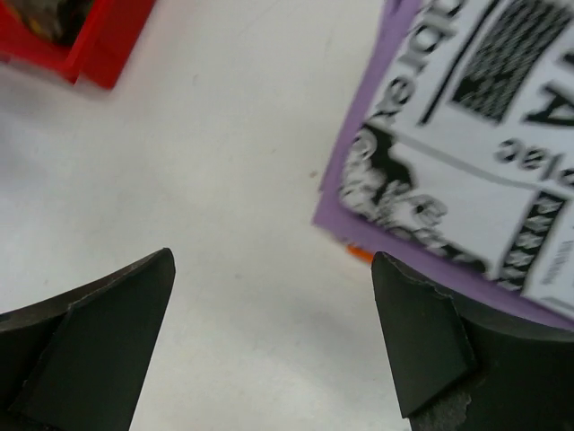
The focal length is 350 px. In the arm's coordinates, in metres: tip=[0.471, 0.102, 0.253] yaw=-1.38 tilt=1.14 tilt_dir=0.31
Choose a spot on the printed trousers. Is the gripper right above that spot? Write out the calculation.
Printed trousers: at (476, 135)
Spot straight below the gripper: (332, 287)
Gap right in the image ≈ 0.117 m
Gap up in the image ≈ 0.098 m
Image right, in the arm's axes = (cos(yaw), sin(yaw)) = (cos(-1.38), sin(-1.38)) = (0.190, -0.982)
Image up, in the arm's axes = (-sin(yaw), cos(yaw)) = (0.982, 0.190)
Move = gap right · image right + gap up · image up = 0.117 · (0.190, -0.982) + 0.098 · (0.982, 0.190) = (0.118, -0.096) m
Goal = tip + move = (0.471, 0.102) + (0.118, -0.096) = (0.589, 0.006) m
Length of the move = √(0.118² + (-0.096)²) = 0.152 m
Lined up (within 0.02 m)? 0.152 ≥ 0.02, so no
